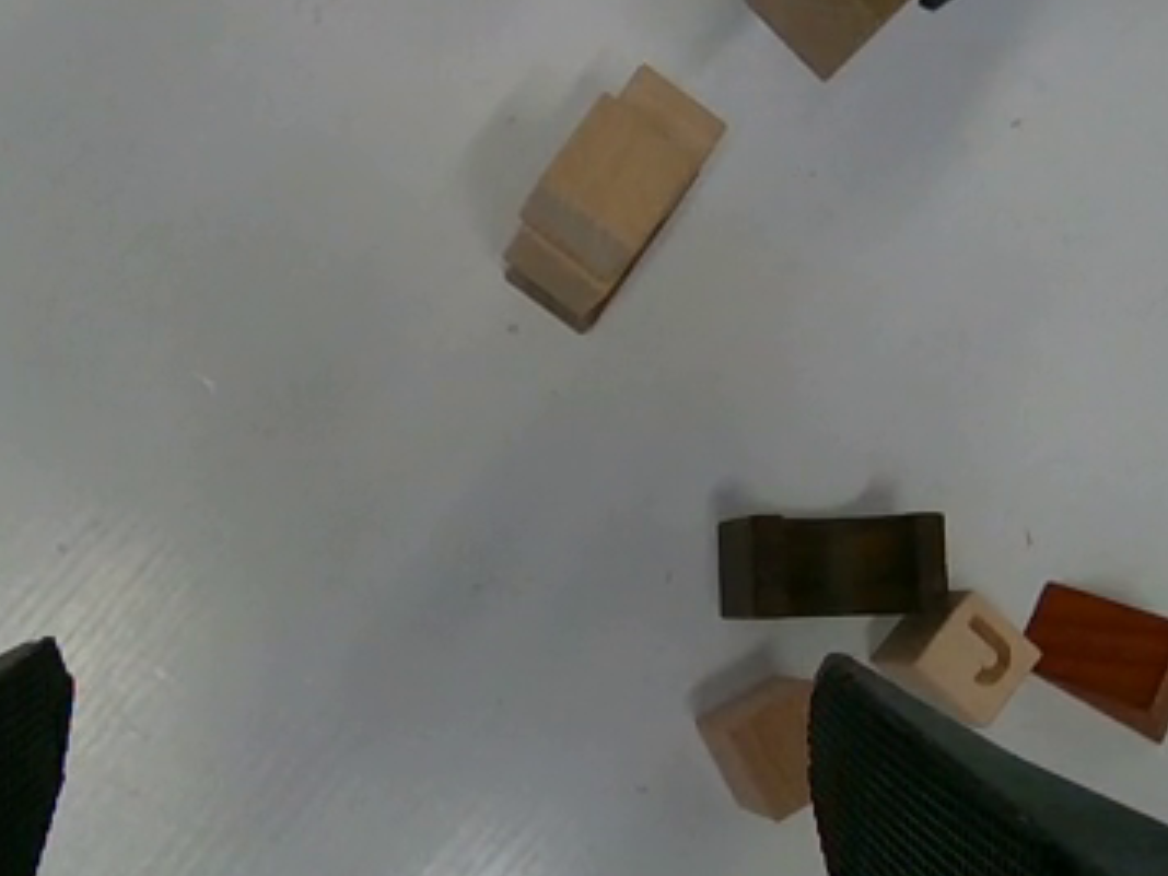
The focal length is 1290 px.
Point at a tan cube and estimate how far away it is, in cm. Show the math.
Pixel: (962, 657)
Endpoints: (911, 617), (1009, 694)
Size in the image = sqrt((1009 - 911)^2 + (694 - 617)^2) = 125 px
Actual size: about 3.5 cm
Depth = focal length * actual size / size in the image = 1290 * 3.5 / 125 = 36.1 cm
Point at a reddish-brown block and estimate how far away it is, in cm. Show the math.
Pixel: (1117, 657)
Endpoints: (1087, 704), (1128, 607)
Size in the image = sqrt((1128 - 1087)^2 + (704 - 607)^2) = 105 px
Actual size: about 3.3 cm
Depth = focal length * actual size / size in the image = 1290 * 3.3 / 105 = 40.5 cm
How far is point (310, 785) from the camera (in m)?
0.367
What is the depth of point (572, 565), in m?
0.384
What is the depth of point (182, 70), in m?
0.376
